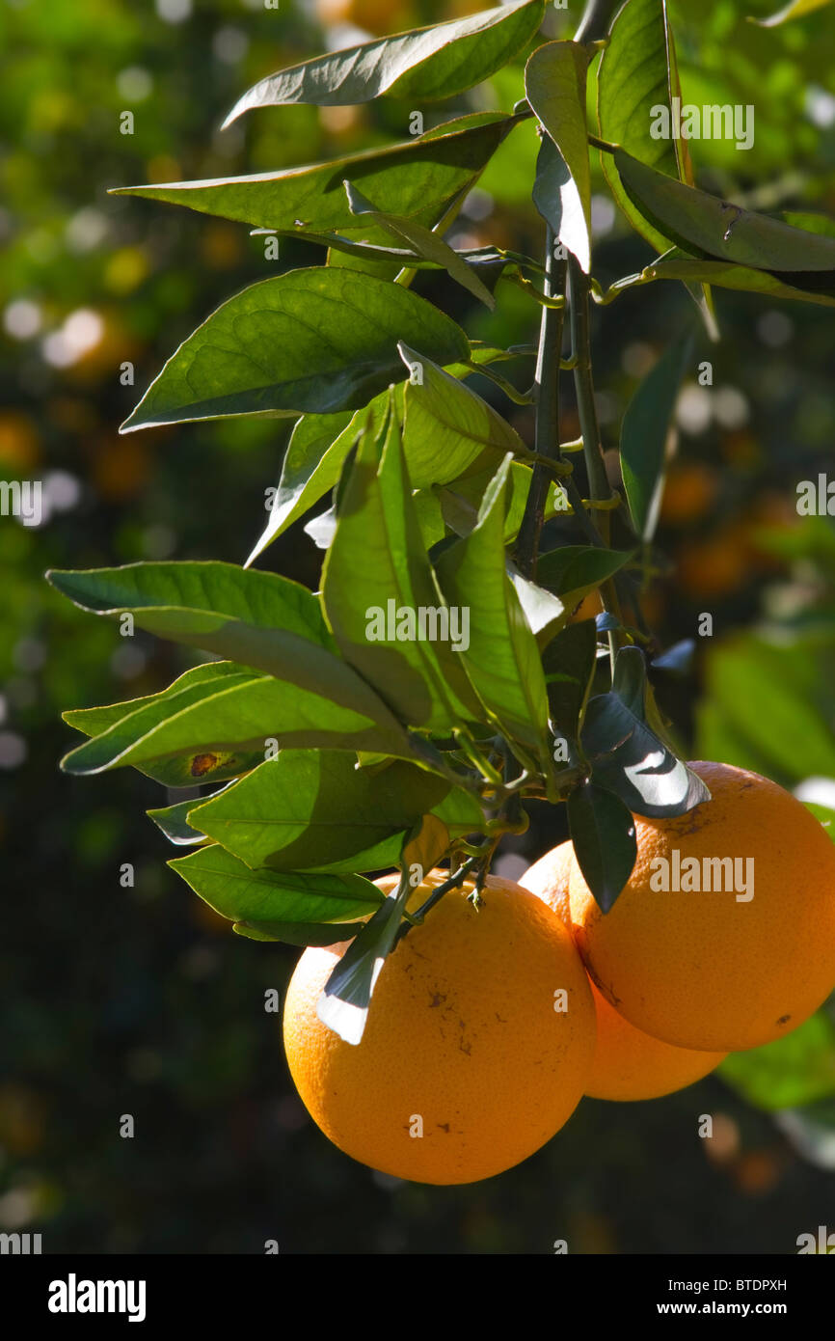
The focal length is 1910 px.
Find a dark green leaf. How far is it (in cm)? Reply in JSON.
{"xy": [371, 174], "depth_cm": 47.8}
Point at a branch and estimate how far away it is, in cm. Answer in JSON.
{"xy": [543, 409], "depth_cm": 46.6}
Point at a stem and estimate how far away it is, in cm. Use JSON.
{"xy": [588, 425], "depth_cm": 48.9}
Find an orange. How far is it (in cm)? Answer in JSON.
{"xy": [450, 1041], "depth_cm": 45.7}
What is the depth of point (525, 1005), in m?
0.460
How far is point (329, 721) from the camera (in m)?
0.407
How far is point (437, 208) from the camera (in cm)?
49.2
